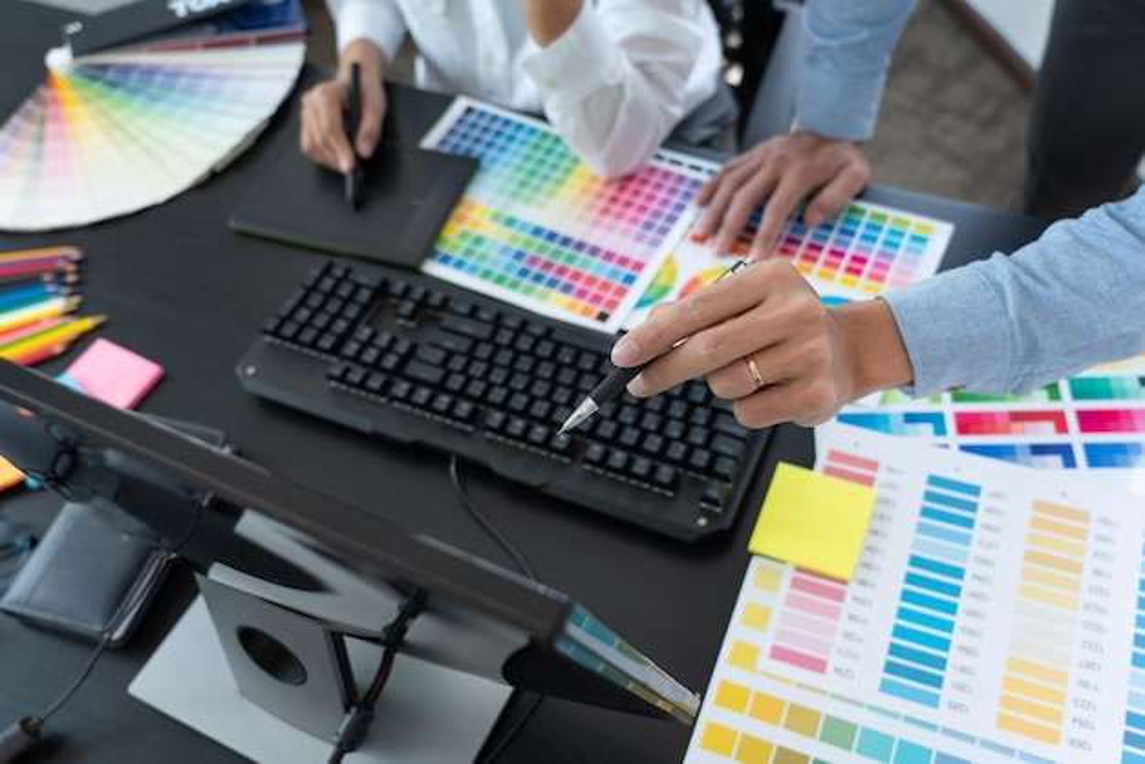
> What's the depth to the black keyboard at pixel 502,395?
43.1 inches
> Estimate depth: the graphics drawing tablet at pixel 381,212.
49.4 inches
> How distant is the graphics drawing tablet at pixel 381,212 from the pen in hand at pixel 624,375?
14.1 inches
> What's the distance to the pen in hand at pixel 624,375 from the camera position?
38.3 inches
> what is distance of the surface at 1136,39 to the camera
55.9 inches
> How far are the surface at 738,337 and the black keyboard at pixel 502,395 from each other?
8.0 inches
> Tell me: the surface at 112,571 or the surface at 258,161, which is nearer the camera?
The surface at 112,571
